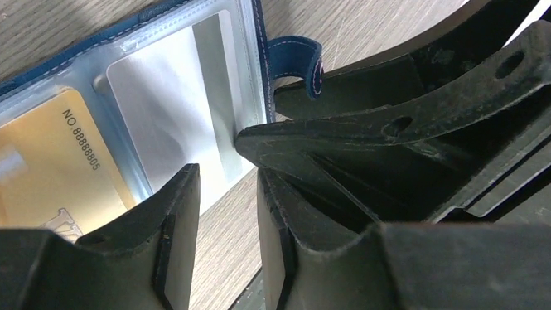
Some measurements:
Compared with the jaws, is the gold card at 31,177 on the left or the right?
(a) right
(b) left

(b) left

